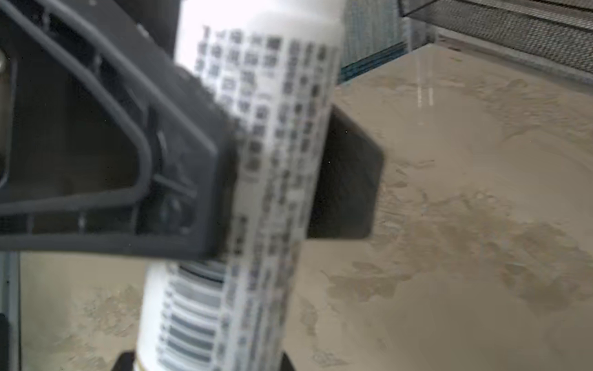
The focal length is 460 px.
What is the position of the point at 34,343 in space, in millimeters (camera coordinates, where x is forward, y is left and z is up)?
(443, 261, -146)

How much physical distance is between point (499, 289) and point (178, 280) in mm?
414

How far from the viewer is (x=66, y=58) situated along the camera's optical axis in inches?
2.70

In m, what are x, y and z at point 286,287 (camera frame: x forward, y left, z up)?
(0.074, 0.002, -0.014)

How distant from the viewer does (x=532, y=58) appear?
2.391 feet

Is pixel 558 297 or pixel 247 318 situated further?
pixel 558 297

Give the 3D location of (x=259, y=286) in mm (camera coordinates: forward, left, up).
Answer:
(70, 6, -13)

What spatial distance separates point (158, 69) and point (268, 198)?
0.075 feet

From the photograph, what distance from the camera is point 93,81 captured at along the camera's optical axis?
6.6cm

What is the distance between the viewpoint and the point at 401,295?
1.453ft

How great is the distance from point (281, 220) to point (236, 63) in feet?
0.072

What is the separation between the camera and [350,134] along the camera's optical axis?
0.257 feet

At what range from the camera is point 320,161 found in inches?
2.95

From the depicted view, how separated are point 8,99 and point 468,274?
42.4 centimetres

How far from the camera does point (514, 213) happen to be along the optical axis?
0.501 metres

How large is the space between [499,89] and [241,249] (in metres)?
0.685

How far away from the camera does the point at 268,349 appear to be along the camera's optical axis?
0.075 m

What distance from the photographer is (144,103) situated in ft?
0.201

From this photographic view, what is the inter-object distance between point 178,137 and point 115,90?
0.016m
